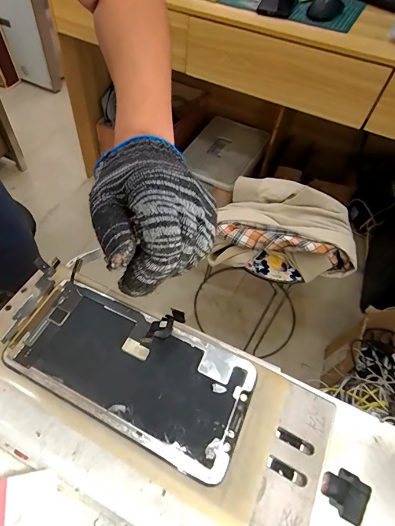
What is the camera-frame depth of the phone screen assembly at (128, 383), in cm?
19.8
